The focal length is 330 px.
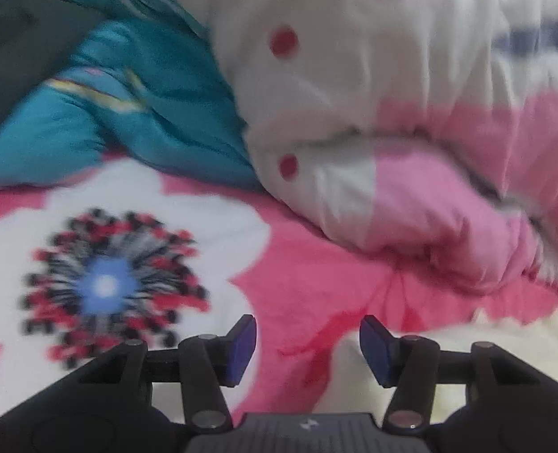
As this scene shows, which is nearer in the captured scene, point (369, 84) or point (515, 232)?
point (369, 84)

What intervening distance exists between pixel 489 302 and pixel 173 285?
25.8 centimetres

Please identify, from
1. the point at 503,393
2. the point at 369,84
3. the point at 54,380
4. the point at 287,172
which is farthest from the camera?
the point at 287,172

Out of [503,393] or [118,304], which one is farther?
[118,304]

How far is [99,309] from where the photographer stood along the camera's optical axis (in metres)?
0.164

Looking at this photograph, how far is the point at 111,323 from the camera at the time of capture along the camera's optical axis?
0.529 feet

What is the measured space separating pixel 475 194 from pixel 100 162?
0.315 meters

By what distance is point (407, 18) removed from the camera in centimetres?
17.5

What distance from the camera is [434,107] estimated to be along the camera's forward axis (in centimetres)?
23.1

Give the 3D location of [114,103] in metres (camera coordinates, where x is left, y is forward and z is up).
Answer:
(0.139, 0.246, 0.104)

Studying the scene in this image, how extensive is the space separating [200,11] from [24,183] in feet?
0.612

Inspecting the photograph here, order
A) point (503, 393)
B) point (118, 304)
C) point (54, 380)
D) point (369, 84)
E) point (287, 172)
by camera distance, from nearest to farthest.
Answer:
point (503, 393) → point (54, 380) → point (118, 304) → point (369, 84) → point (287, 172)

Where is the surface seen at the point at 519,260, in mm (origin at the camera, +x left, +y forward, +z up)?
(-245, 280, -32)

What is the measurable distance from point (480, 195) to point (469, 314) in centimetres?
10.5

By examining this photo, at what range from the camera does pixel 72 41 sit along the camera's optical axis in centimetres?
21.9

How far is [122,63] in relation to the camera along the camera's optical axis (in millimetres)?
242

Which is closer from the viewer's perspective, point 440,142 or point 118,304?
point 118,304

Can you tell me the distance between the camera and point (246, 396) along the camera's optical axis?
0.515ft

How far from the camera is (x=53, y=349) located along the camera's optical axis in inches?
5.44

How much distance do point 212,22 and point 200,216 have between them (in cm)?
14.7

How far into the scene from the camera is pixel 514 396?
54 millimetres

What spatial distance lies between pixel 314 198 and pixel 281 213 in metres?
0.028

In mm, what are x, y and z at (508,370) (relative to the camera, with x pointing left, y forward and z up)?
(-62, 70, -39)
